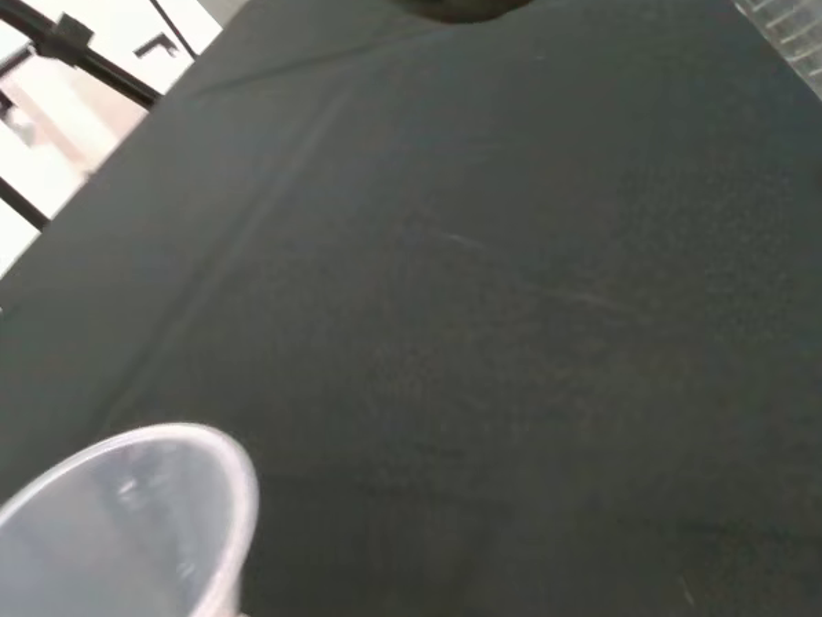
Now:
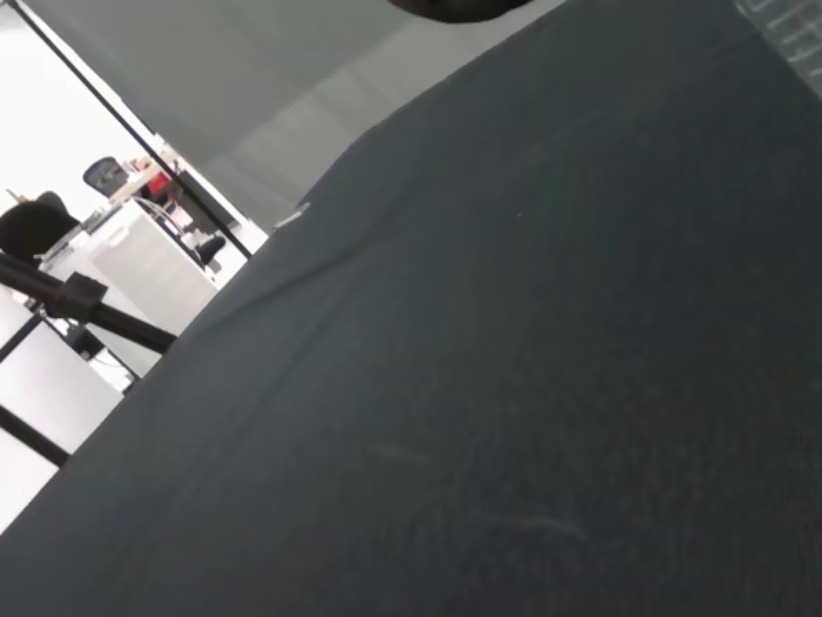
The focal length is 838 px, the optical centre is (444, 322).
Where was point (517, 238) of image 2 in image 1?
[540, 76]
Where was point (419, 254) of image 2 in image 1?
[440, 68]
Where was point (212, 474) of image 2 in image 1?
[266, 231]
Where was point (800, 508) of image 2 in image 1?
[755, 304]
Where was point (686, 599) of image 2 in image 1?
[683, 346]
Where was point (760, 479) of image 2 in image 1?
[732, 286]
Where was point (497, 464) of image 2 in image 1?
[544, 257]
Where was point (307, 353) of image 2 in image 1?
[338, 140]
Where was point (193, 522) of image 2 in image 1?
[262, 268]
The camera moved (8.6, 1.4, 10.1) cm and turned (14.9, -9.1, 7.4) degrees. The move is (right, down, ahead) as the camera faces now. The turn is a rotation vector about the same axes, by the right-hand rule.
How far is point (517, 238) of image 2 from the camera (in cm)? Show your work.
Same point in image 1: (540, 76)
Lens distortion: small
Without the rotation = (540, 76) rotated by (-14.9, 9.1, -7.4) degrees = (653, 278)
Parallax in x = 653 − 517 = 136 px
Pixels from centre = 653 − 444 = 209 px
Depth = (focal length × move right − pixels from centre × move ahead) ÷ parallax = (838 × 8.6 − 209 × 10.1) ÷ 136 = (7206.8 − 2110.9) ÷ 136 = 5095.9 ÷ 136 = 37.5 cm
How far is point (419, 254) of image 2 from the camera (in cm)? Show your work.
Same point in image 1: (440, 68)
Lens distortion: small
Without the rotation = (440, 68) rotated by (-14.9, 9.1, -7.4) degrees = (554, 286)
Parallax in x = 554 − 419 = 135 px
Pixels from centre = 554 − 444 = 110 px
Depth = (focal length × move right − pixels from centre × move ahead) ÷ parallax = (838 × 8.6 − 110 × 10.1) ÷ 135 = (7206.8 − 1111) ÷ 135 = 6095.8 ÷ 135 = 45.2 cm
